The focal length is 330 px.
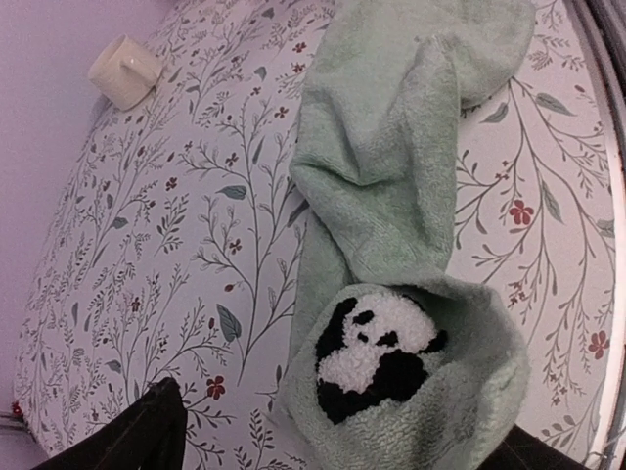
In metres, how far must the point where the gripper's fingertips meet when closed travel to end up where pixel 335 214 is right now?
0.13

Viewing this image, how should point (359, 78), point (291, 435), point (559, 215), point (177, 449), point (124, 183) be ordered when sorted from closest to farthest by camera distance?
point (177, 449) < point (559, 215) < point (291, 435) < point (359, 78) < point (124, 183)

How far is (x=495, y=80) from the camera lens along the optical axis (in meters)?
0.20

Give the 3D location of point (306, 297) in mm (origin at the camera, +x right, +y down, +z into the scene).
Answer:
(-2, 43, 211)

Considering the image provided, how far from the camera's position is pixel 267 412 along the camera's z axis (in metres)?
0.20

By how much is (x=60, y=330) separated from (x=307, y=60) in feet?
1.46

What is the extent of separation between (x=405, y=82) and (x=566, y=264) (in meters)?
0.15

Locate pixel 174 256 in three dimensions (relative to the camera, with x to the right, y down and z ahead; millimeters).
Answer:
(-122, 23, 284)

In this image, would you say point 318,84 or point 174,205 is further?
point 174,205

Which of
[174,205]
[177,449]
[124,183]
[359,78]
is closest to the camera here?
[177,449]

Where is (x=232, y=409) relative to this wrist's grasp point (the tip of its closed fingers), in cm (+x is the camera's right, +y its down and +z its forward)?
(-5.5, 7.5, 11.5)

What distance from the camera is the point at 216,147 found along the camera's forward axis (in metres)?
0.31

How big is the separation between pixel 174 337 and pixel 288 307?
4.30 inches

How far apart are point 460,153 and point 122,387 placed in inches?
13.73

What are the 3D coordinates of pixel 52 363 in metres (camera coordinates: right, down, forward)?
(-0.344, 0.178, 0.329)

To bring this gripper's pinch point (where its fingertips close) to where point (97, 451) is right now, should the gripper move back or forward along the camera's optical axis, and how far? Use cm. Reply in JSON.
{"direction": "back", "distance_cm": 4.3}

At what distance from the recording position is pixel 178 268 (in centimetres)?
27.7

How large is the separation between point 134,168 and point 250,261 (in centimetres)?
23.7

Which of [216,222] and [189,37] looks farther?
[189,37]

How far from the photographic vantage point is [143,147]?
1.254 ft

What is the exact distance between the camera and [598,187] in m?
0.15

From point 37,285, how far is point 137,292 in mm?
302

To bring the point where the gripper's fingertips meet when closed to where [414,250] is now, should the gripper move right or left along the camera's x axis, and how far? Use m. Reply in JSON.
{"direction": "right", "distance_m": 0.060}

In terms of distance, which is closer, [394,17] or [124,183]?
[394,17]

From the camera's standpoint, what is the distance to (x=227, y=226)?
26.8 centimetres

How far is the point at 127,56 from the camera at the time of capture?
1.246 feet

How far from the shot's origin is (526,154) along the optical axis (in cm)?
18.4
